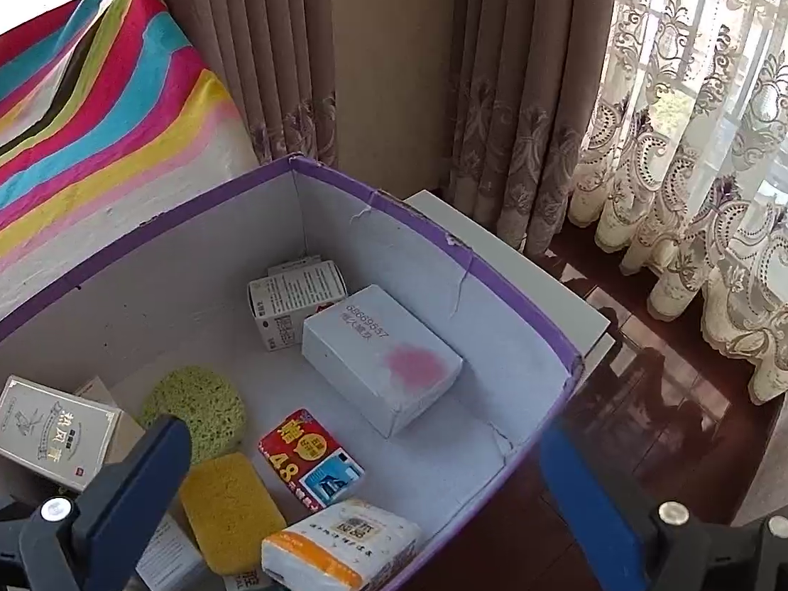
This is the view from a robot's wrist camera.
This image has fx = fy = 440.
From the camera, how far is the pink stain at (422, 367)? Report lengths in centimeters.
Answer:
Approximately 27.5 cm.
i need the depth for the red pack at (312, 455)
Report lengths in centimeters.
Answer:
About 24.4 cm from the camera.
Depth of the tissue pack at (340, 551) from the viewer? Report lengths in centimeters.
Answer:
I'd estimate 18.7 cm.
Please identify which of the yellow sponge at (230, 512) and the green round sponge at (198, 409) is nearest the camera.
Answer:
The yellow sponge.
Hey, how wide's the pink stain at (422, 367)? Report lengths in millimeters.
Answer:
The pink stain at (422, 367): about 35 mm.
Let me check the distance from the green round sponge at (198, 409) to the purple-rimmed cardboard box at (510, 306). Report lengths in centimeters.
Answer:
approx 21.3 cm
